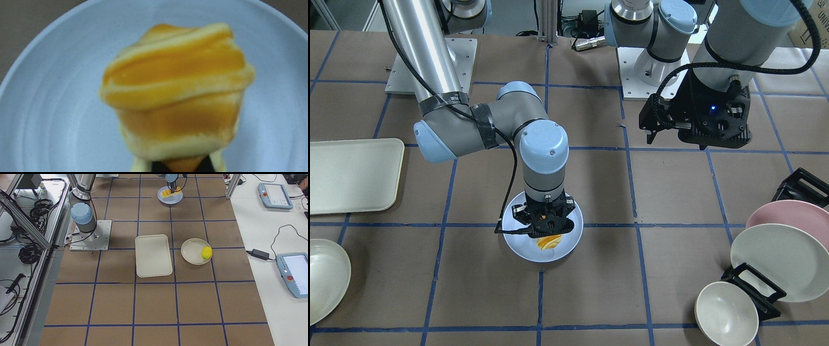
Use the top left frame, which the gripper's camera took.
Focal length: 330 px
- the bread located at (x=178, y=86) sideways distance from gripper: 3 mm left.
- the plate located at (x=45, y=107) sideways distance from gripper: 74 mm left.
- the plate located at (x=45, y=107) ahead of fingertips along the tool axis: 31 mm.
